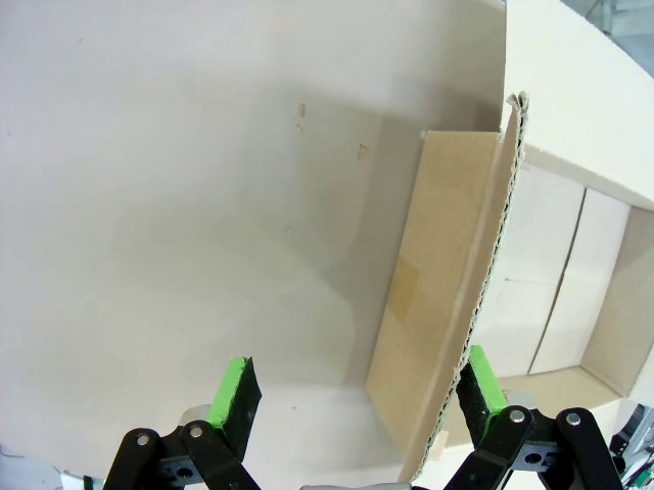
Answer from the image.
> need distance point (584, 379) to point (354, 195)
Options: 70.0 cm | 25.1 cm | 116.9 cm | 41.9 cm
41.9 cm
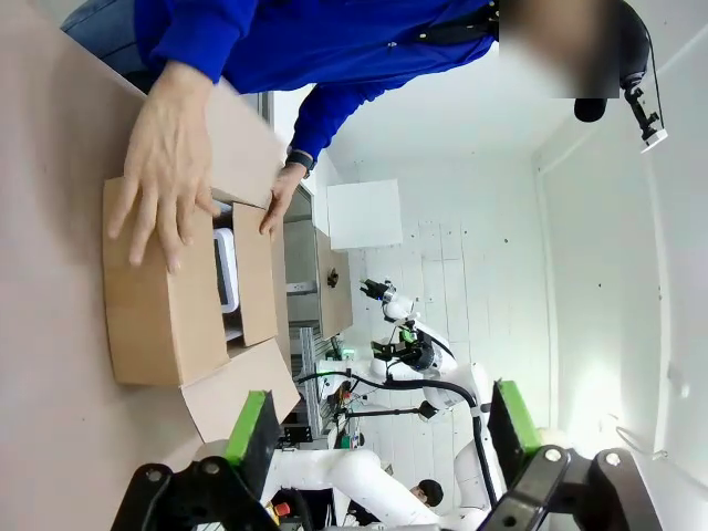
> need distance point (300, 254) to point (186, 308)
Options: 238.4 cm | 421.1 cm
238.4 cm
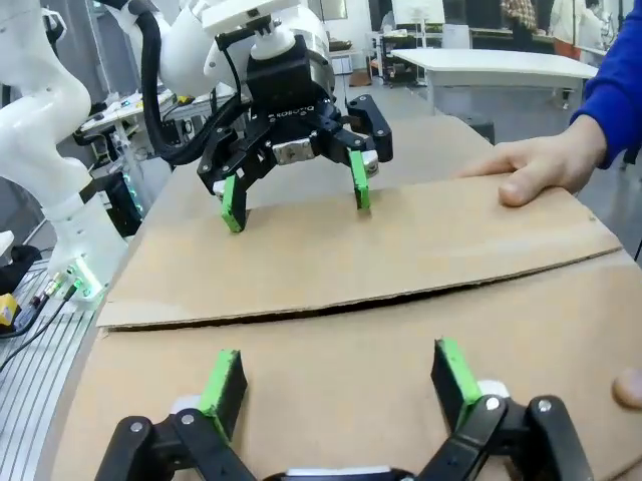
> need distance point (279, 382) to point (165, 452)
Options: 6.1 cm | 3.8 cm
6.1 cm
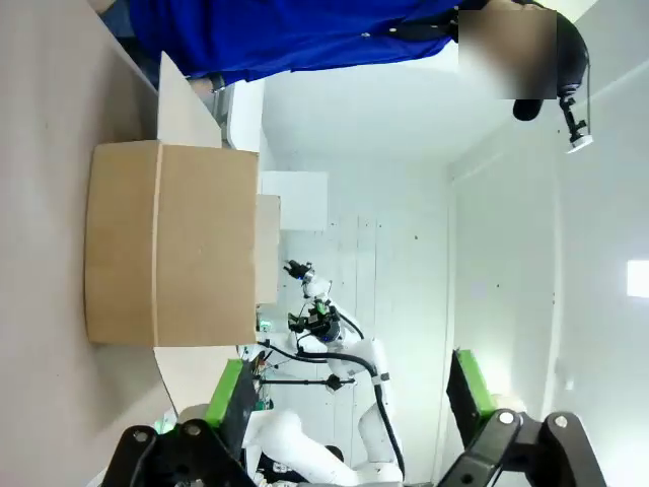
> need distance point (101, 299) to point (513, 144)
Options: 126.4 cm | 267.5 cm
267.5 cm
